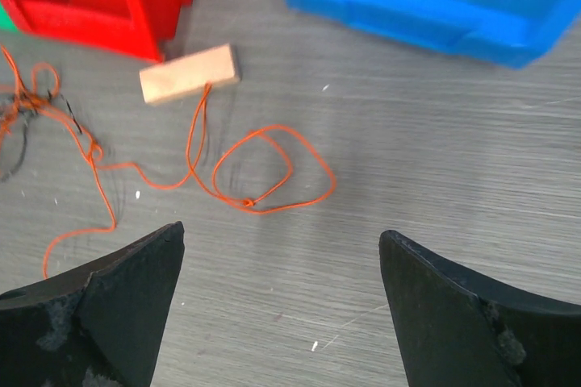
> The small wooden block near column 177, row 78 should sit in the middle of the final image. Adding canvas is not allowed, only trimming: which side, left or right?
Right.
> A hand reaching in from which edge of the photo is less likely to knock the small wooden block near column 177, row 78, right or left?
Right.
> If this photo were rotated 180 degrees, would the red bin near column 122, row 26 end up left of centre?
No.
